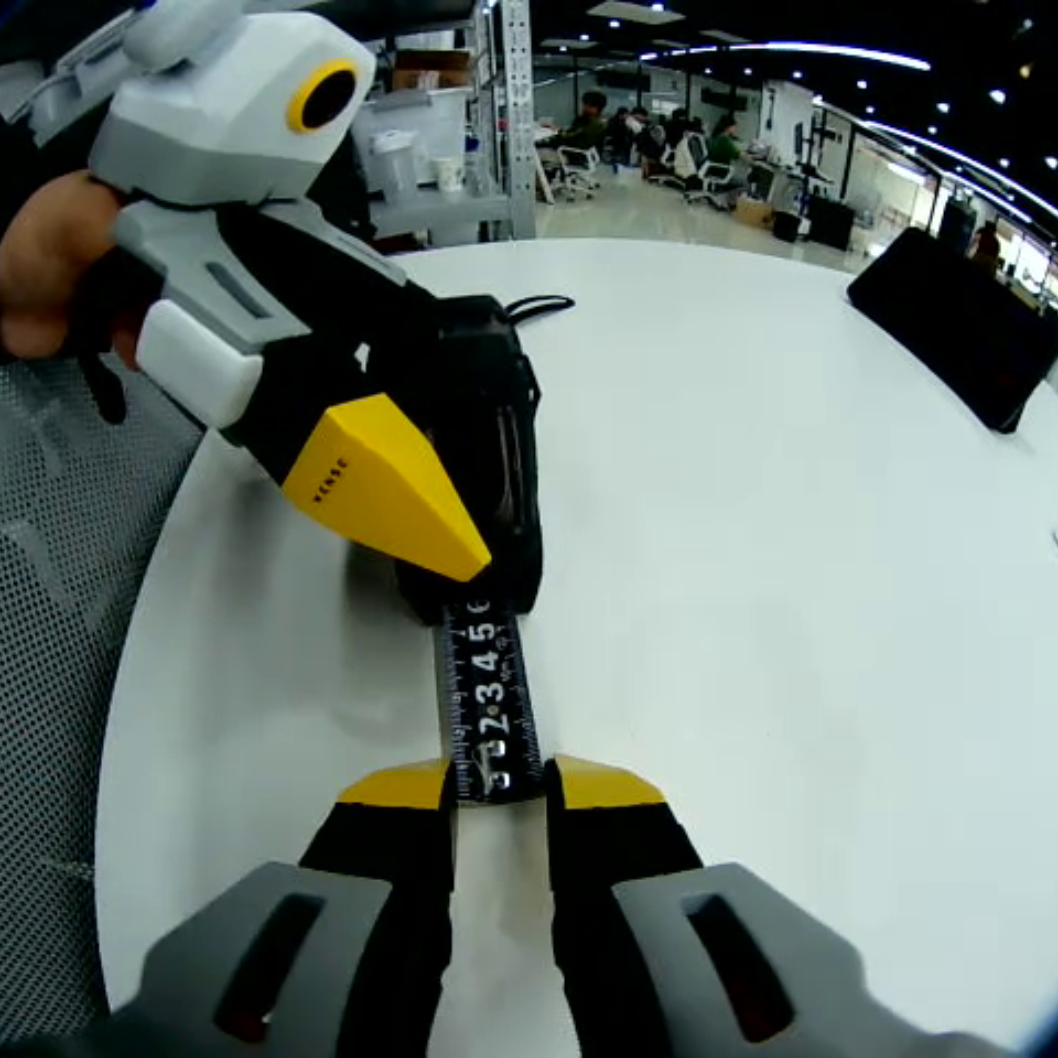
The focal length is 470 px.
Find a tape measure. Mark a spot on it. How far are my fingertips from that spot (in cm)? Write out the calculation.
Where the fingertips would meet: pixel (500, 755), depth ~ 12.5 cm
Tape measure: pixel (481, 673), depth ~ 12.7 cm
Ahead = object depth - fingertip depth = 12.7 - 12.5 = 0.2 cm
Right of the fingertips ~ -0.5 cm
Down from the fingertips ~ -2.5 cm
Total distance = sqrt(ahead**2 + right**2 + down**2) = sqrt(0.2**2 + (-0.5)**2 + (-2.5)**2) = 2.6 cm
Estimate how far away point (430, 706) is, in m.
0.138
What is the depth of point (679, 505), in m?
0.181
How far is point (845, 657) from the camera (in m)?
0.132
